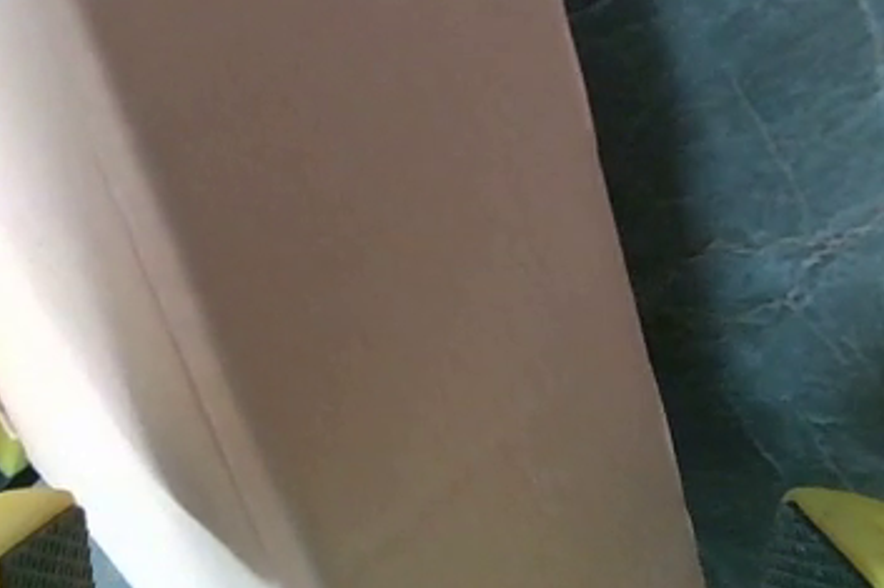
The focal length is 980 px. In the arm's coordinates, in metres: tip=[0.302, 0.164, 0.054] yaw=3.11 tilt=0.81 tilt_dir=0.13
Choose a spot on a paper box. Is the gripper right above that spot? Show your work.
Paper box: at (199, 61)
Spot straight below the gripper: (427, 532)
Offset right in the image ≈ -0.014 m
Offset up in the image ≈ 0.049 m
Image right, in the arm's axes = (cos(yaw), sin(yaw)) = (cos(3.11), sin(3.11)) = (-1.000, 0.032)
Image up, in the arm's axes = (-sin(yaw), cos(yaw)) = (-0.032, -1.000)
Move = offset right × image right + offset up × image up = -0.014 × (-1.000, 0.032) + 0.049 × (-0.032, -1.000) = (0.012, -0.049) m
Target = tip + move = (0.302, 0.164) + (0.012, -0.049) = (0.314, 0.115) m
Length of the move = √(0.012² + (-0.049)²) = 0.050 m
Lined up (within 0.02 m)? 0.050 ≥ 0.02, so no
